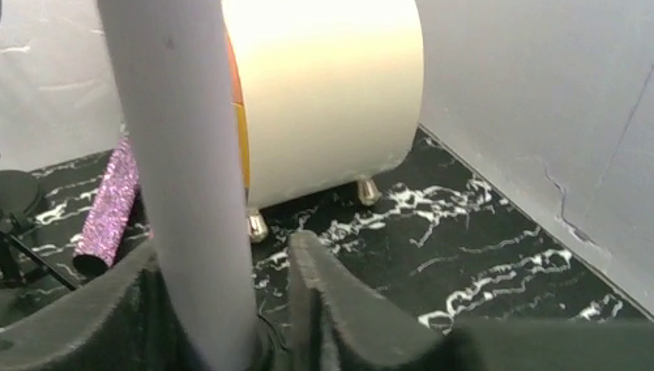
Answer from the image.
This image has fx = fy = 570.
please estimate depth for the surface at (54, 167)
0.652 m
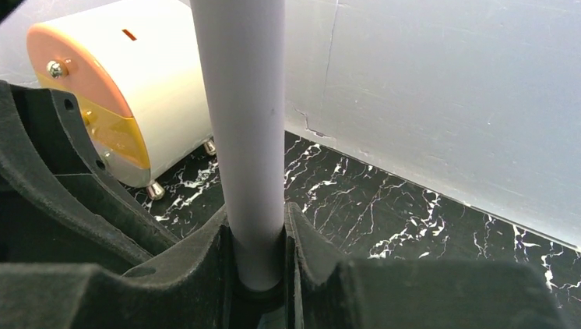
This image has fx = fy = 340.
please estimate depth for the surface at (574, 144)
0.430 m
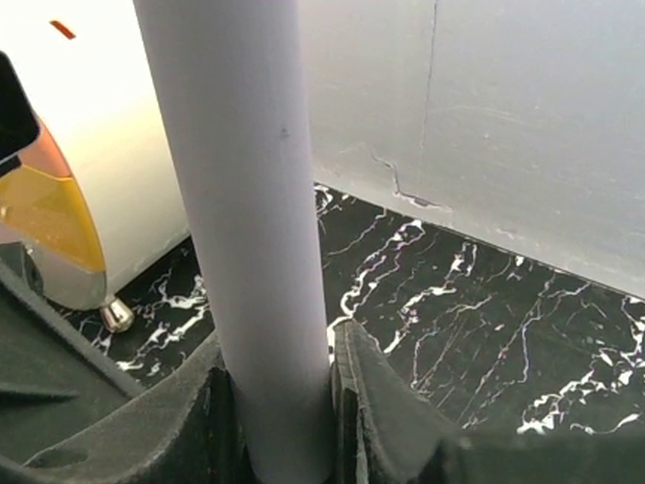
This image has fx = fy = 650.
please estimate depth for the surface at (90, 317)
0.560 m
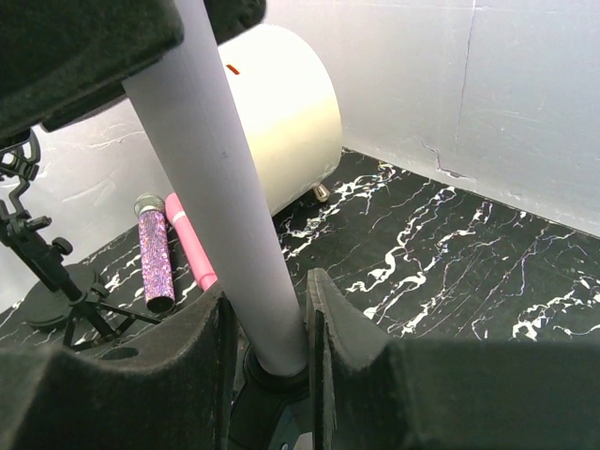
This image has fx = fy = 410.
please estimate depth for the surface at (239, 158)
0.083 m
